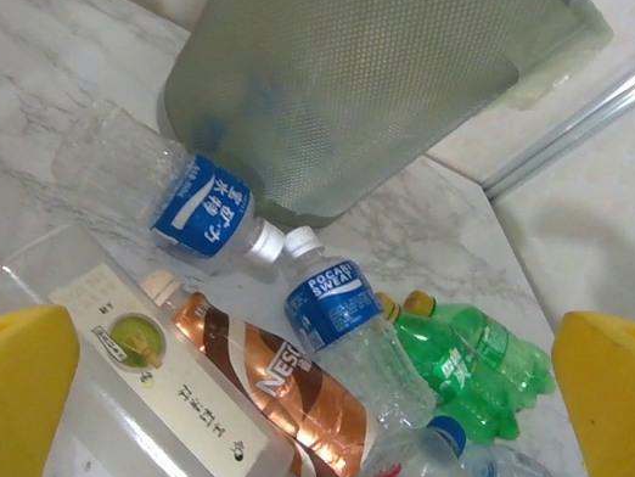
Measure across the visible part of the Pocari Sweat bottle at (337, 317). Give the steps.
True size: about 15.3 cm
Edges: (288, 234), (400, 423)
Size in the image = sqrt((400 - 288)^2 + (423 - 234)^2) = 220 px
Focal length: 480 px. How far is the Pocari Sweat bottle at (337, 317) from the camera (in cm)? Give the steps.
Distance from the camera = focal length * true size / size in the image = 480 * 15.3 / 220 = 33.4 cm
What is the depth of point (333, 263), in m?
0.353
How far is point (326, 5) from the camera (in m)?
0.282
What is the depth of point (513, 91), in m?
0.337
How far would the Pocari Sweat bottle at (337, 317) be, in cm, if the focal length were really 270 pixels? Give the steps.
Distance from the camera = focal length * true size / size in the image = 270 * 15.3 / 220 = 18.8 cm
